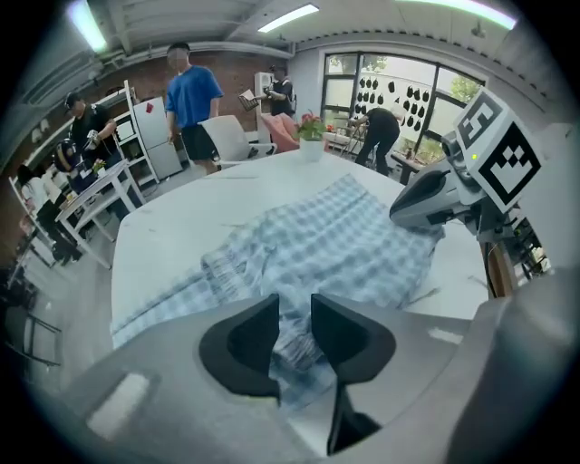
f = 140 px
Query: how far between the garment seen at (335, 236) and the spot at pixel (388, 285)
[a] 9.6 cm [b] 13.8 cm [c] 19.8 cm
Result: [a]
Query: Quick check: how far is the spot at pixel (222, 119) from the spot at pixel (304, 134)?
[a] 103.2 cm [b] 162.2 cm [c] 255.0 cm [d] 400.8 cm
Result: [a]
Query: Are the camera and the garment seen at (335, 236) separated by more than 10 cm?
[a] Yes [b] No
Result: [a]
